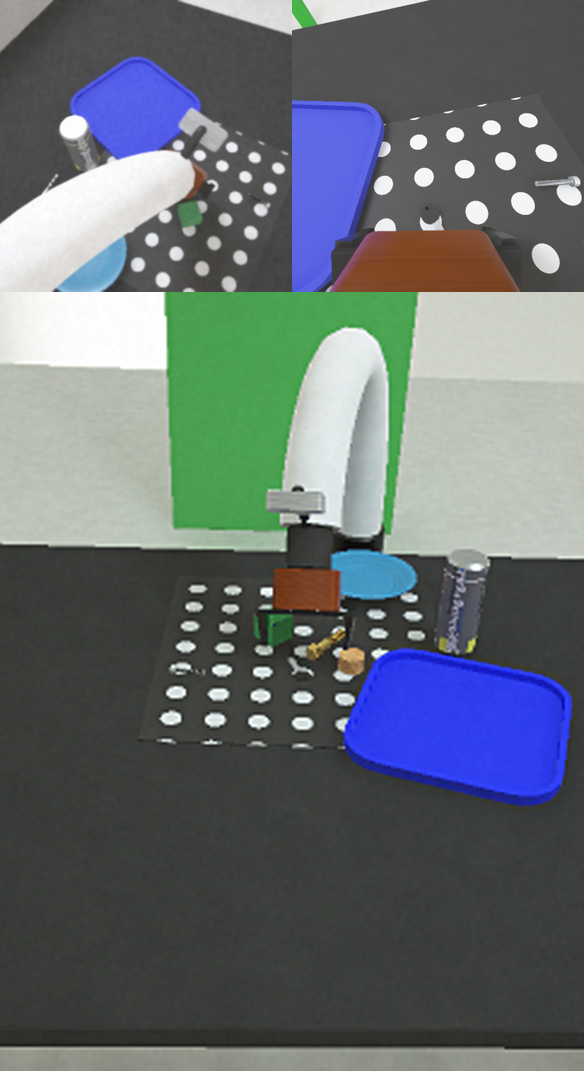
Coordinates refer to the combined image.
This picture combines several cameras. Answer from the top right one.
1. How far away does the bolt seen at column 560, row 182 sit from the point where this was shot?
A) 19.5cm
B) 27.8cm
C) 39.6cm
A
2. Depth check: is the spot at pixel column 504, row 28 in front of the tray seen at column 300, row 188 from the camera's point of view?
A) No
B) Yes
A
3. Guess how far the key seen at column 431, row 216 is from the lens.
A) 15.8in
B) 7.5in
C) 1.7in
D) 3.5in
B
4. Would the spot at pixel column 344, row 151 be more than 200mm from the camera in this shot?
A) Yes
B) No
A
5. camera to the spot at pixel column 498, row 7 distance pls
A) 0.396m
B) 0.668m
A
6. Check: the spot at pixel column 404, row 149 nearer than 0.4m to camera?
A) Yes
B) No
A
